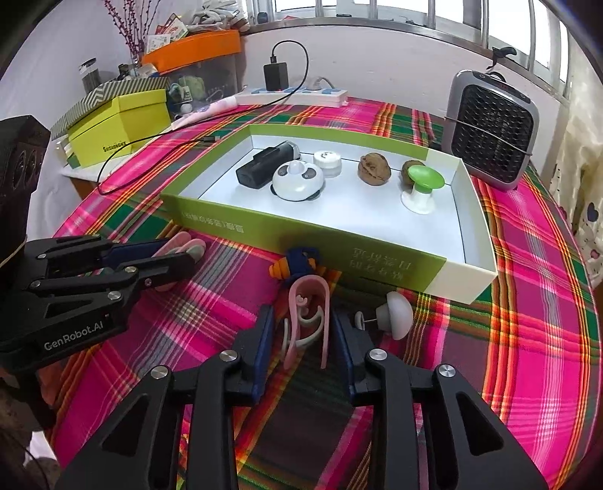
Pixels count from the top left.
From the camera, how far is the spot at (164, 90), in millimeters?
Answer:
About 363 mm from the camera.
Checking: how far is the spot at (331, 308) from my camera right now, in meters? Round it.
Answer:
Around 0.11 m.
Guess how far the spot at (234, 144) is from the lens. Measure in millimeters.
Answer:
It's roughly 229 mm from the lens.
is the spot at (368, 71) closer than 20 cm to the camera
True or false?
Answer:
False
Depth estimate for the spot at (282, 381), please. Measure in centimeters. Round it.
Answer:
It's roughly 11 cm from the lens.
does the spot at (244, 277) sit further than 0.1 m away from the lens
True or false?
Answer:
True
